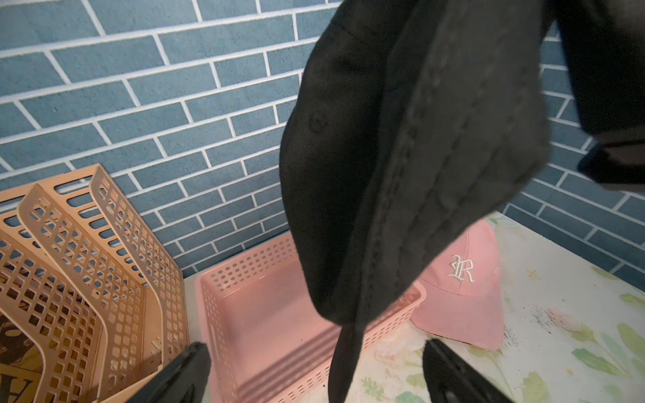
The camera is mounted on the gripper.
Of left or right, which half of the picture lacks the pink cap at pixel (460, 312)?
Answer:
Left
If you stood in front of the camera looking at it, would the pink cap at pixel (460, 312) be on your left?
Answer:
Yes
